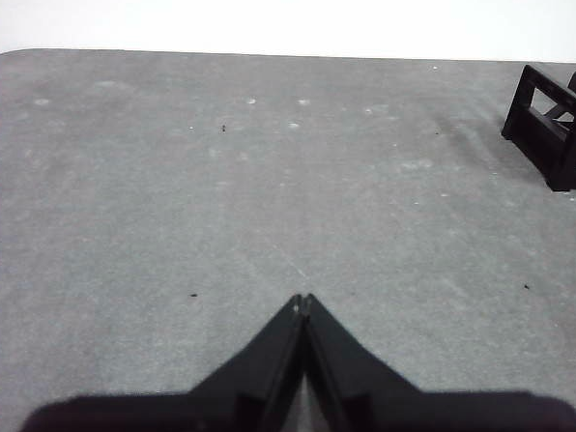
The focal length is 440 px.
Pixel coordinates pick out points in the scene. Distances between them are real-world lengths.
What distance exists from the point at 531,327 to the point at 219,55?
58.7 cm

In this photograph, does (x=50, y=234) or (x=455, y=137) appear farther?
(x=455, y=137)

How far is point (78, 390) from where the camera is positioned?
224mm

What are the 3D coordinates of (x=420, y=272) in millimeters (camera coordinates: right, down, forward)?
(92, 39, 301)

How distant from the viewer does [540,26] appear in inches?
27.59

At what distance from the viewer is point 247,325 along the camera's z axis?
0.854 feet

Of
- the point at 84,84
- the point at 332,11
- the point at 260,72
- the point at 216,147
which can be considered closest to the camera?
the point at 216,147

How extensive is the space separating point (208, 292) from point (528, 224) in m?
0.257

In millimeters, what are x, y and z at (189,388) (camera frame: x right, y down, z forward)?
(-50, 88, 227)

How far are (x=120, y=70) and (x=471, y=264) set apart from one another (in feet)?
1.730

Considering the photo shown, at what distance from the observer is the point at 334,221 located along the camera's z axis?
0.346 meters

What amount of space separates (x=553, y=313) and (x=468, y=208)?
0.384 ft

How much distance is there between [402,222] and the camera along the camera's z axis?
0.347 metres

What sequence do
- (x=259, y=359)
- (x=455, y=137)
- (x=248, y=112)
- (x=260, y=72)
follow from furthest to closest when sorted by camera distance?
(x=260, y=72) > (x=248, y=112) > (x=455, y=137) > (x=259, y=359)

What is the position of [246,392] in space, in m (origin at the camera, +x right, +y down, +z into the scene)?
(-0.007, 0.031, 0.078)

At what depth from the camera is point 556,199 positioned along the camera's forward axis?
15.06 inches

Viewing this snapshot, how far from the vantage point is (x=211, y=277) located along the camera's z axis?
291 mm

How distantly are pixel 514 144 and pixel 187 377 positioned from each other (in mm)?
413

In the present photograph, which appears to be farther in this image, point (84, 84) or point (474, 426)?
point (84, 84)

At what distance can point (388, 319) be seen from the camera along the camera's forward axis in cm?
26.6

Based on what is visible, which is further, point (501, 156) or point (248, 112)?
point (248, 112)

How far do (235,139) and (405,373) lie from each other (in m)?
0.300

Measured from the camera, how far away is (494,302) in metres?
0.280
